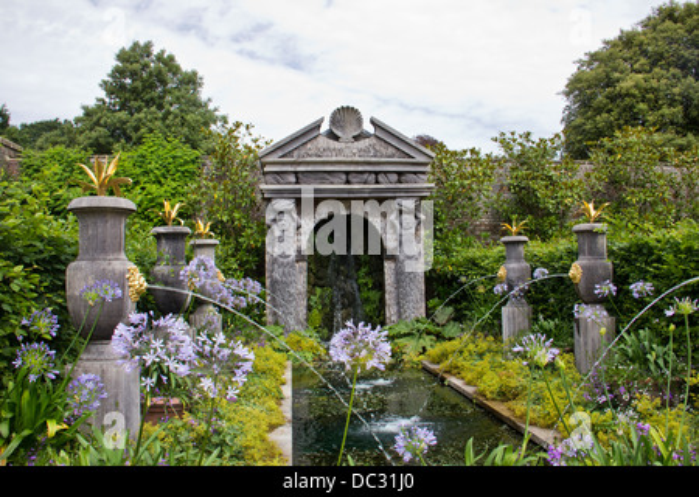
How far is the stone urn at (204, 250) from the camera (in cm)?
591.0
